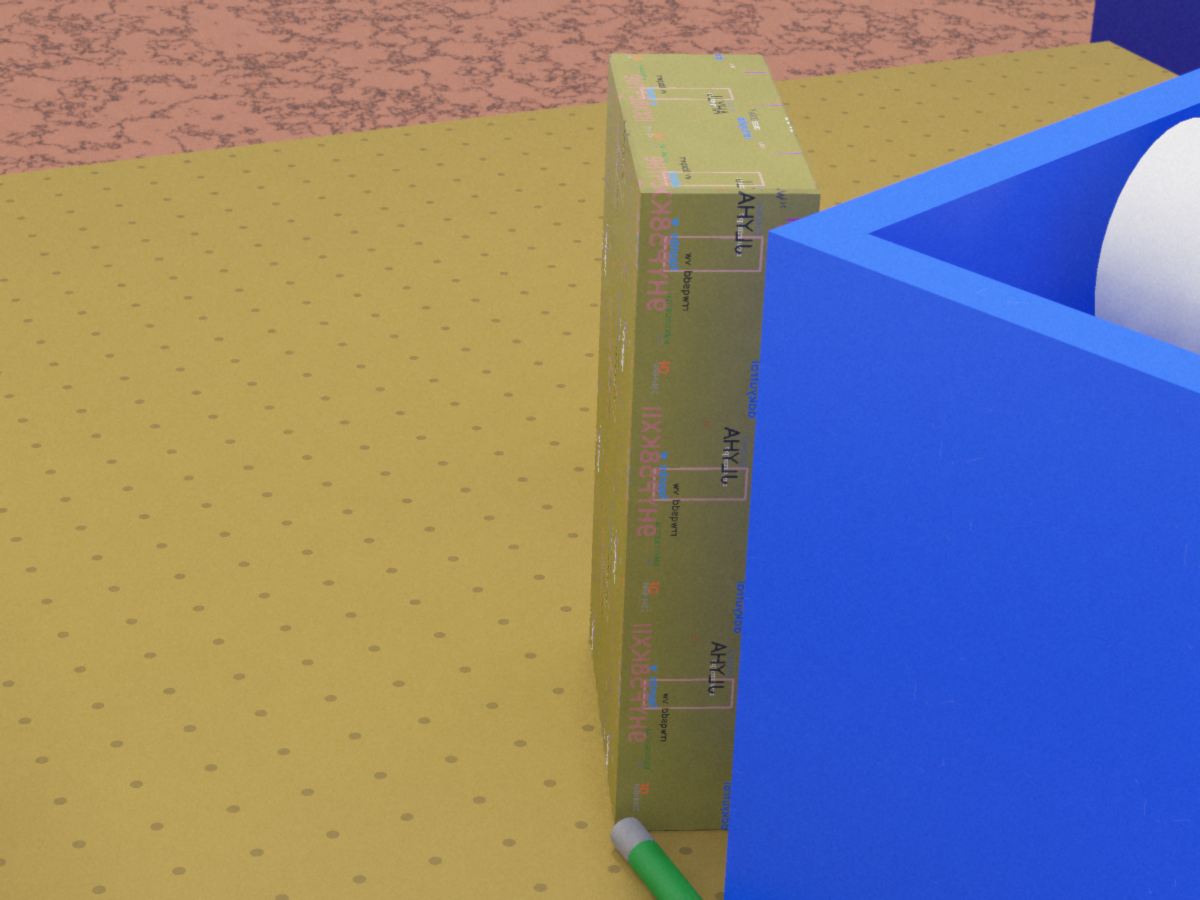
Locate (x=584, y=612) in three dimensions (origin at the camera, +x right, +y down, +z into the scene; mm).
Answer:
(-4, 45, 678)

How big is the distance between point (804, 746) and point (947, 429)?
0.09 m

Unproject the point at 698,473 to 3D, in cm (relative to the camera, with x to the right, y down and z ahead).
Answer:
(2.2, 0.5, 54.3)

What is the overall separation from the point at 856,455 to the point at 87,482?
331 millimetres

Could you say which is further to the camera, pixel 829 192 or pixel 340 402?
pixel 829 192

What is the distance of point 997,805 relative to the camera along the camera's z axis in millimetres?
481

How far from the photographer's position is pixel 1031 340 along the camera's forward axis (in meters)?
0.44

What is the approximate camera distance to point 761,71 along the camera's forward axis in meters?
0.58

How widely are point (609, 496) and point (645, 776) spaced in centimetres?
6.9

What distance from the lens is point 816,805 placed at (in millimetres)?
518

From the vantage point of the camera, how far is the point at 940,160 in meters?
1.01

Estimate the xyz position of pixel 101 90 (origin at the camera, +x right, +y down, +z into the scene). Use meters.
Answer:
(-0.764, -0.551, 3.737)

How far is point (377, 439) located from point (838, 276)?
12.78 inches

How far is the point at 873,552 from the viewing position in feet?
1.59

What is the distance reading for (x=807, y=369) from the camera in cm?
48.1

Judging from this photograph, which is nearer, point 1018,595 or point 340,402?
point 1018,595

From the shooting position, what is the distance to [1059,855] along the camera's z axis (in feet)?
1.55

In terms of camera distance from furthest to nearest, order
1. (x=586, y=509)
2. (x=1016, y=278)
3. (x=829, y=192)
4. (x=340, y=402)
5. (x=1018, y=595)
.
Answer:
(x=829, y=192)
(x=340, y=402)
(x=586, y=509)
(x=1016, y=278)
(x=1018, y=595)

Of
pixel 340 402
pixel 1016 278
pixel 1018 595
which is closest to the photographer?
pixel 1018 595

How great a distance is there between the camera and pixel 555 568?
700mm

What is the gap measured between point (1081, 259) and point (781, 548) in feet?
0.33

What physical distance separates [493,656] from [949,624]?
0.21m

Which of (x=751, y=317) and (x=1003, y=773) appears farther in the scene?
(x=751, y=317)
